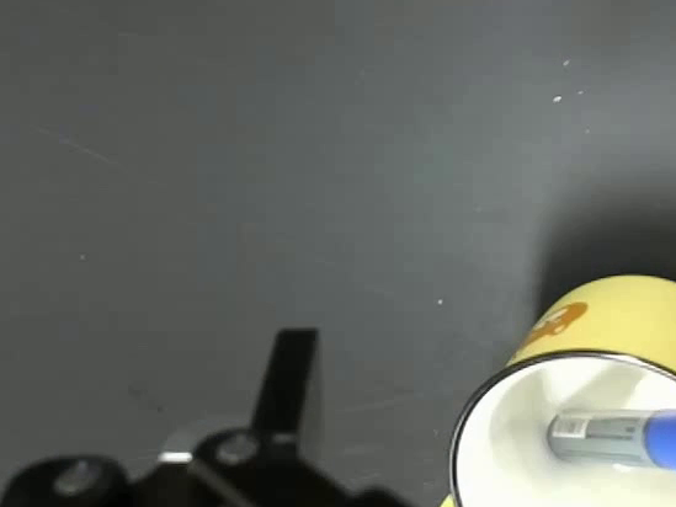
- Is the separation between the spot at [567, 41] and the camera under 18cm? Yes or no?
- No.
- what depth is the cup at [567, 497] at
- Around 27.6cm.
- i need the depth for the tabletop at [161, 116]
- Around 39.6cm.
- From the camera's point of view, is the grey barrel at [600, 437] or the spot at [596, 266] farther away?
- The spot at [596, 266].
- Do you think the spot at [253, 17] or the marker at [660, 439] is closer to the camera?
- The marker at [660, 439].
